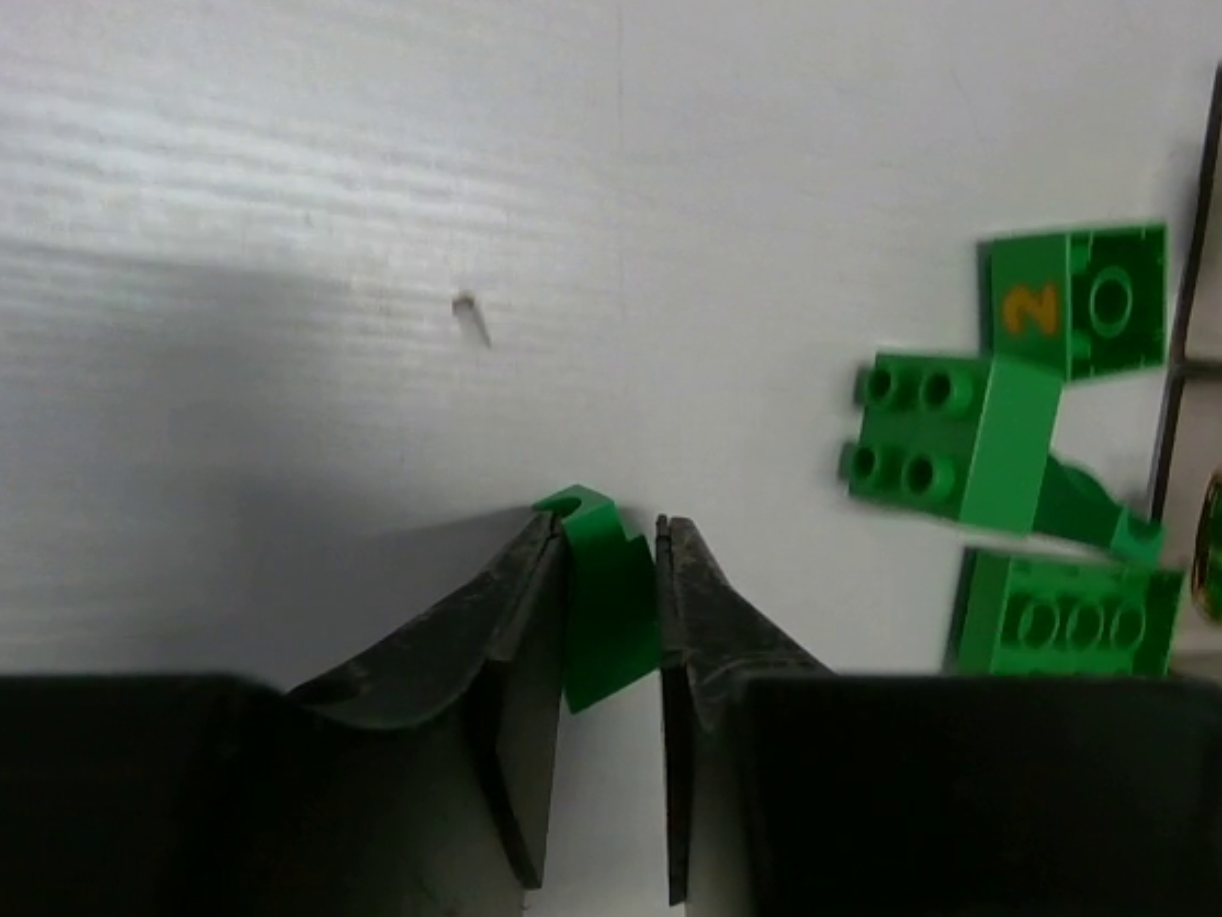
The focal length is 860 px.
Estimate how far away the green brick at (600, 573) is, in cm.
14.6
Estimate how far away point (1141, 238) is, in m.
0.178
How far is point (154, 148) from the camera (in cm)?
12.1
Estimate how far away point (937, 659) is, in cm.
19.8
